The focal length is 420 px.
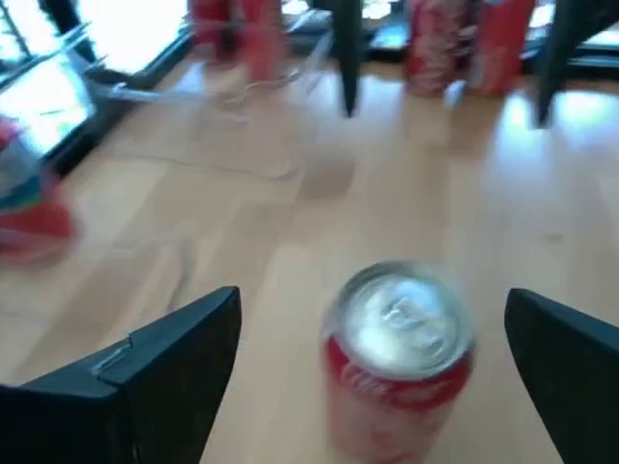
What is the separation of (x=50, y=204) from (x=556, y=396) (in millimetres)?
355

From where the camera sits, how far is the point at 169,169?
426 millimetres

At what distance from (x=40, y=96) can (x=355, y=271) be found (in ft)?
1.484

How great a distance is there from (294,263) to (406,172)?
0.154 meters

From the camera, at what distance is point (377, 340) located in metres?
0.158

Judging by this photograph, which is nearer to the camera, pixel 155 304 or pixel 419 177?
pixel 155 304

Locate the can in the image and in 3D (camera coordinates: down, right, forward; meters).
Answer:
[400, 348], at (0.044, 0.034, 0.154)

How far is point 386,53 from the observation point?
56.3cm

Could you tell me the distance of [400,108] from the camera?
0.487 m

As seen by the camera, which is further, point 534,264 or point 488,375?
point 534,264

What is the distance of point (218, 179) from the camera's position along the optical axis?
0.411m

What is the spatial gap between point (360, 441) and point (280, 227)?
199mm

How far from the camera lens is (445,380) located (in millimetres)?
152

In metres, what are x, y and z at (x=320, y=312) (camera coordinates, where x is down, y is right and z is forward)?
(0.058, 0.008, 0.302)

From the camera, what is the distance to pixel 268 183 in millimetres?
405

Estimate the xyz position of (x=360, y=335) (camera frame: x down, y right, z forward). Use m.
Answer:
(0.040, 0.020, 0.160)

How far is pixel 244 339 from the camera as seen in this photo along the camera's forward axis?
290mm
